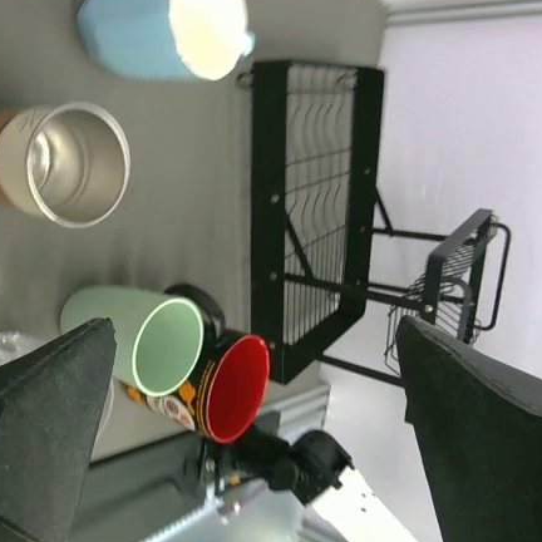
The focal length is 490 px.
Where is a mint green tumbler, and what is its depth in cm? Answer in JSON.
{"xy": [159, 326], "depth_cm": 42.6}
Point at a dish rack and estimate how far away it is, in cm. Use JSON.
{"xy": [315, 113], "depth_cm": 69.1}
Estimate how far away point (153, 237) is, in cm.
49.1
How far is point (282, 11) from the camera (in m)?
0.606
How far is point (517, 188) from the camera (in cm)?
82.4
